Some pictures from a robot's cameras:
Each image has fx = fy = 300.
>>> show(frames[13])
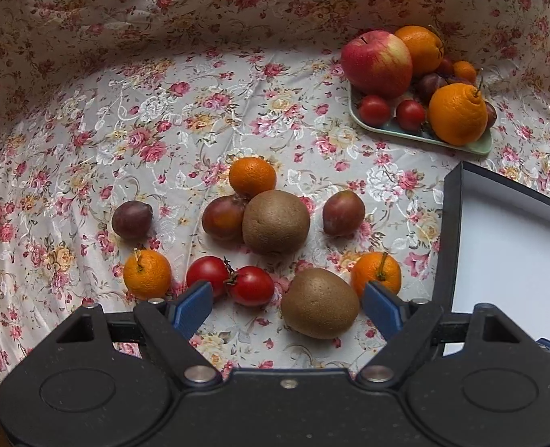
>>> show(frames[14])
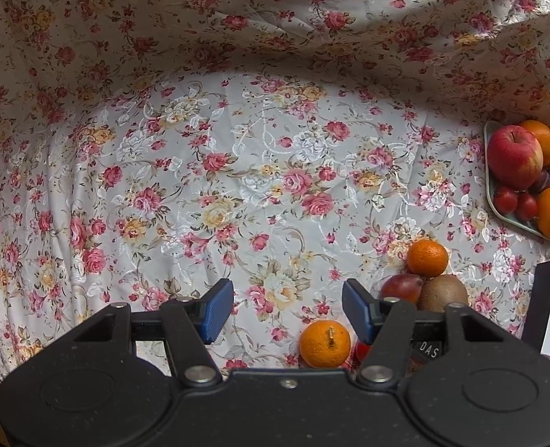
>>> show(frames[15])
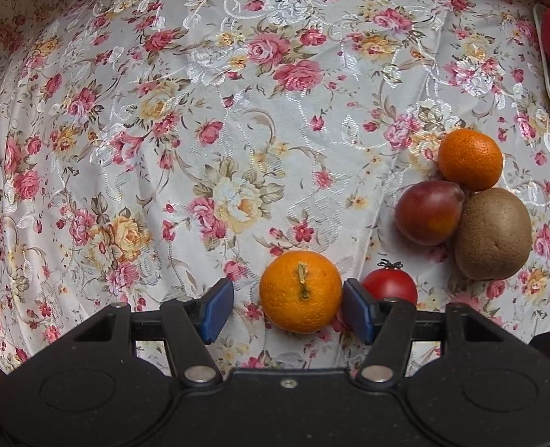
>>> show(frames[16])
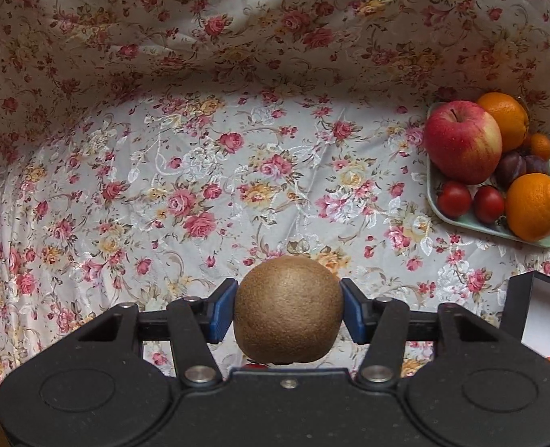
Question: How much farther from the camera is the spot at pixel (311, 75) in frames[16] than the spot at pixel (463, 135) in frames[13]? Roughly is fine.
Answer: 4 cm

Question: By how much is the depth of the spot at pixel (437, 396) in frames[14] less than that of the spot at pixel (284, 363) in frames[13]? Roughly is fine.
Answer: 18 cm

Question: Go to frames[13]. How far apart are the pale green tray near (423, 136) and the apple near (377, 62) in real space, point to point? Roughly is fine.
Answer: 10 cm

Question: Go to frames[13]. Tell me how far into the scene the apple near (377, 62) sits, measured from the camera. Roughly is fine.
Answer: 24 cm

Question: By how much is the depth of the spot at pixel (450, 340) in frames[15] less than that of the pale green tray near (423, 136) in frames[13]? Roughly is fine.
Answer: 22 cm

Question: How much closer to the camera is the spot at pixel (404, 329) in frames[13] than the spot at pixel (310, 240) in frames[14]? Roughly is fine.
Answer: 19 cm

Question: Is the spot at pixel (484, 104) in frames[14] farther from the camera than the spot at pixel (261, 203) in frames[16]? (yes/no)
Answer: yes

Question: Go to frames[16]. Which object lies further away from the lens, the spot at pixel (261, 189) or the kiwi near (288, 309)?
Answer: the spot at pixel (261, 189)

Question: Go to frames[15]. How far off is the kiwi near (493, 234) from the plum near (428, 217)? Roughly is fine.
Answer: 4 cm

